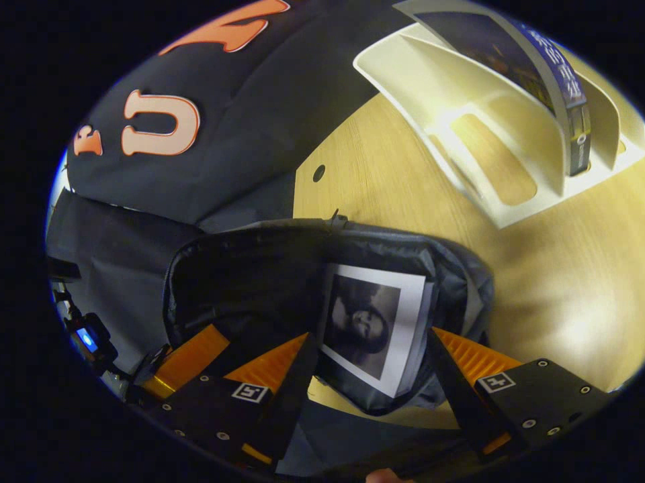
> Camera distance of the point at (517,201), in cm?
14.8 cm
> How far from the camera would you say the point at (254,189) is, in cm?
75.4 cm
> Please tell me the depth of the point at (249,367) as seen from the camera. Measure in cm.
10.0 cm
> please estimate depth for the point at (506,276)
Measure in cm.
14.9 cm
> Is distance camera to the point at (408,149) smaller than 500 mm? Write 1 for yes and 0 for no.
1
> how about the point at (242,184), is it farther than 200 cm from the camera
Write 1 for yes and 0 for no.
0
